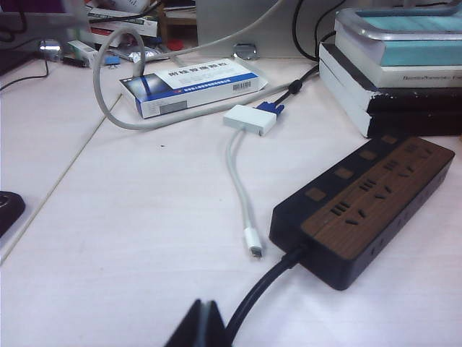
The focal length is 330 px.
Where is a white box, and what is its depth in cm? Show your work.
Location: (178, 88)
Edge pixels: (129, 99), (254, 72)
Size in pixels = √((254 - 129)² + (99 - 72)²) = 128 px
Real size ≈ 19.2 cm
Depth = focal length · real size / size in pixels = 330 · 19.2 / 128 = 49.5 cm
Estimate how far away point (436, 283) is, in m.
0.238
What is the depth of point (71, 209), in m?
0.299
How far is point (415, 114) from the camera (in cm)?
38.6
